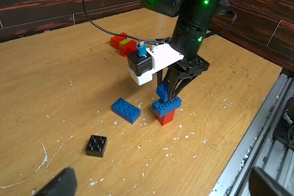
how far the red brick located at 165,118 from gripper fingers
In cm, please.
31.5 cm

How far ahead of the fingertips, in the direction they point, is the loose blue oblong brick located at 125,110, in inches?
10.6 in

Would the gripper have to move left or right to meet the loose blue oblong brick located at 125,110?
left

